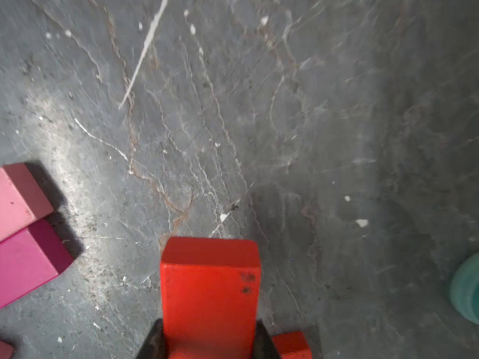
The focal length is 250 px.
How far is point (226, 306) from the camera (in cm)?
7.5
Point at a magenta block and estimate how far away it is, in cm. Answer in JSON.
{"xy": [30, 258], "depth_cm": 12.9}
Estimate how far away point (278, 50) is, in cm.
12.2
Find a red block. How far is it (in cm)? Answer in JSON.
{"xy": [209, 270], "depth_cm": 7.2}
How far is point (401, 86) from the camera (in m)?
0.13
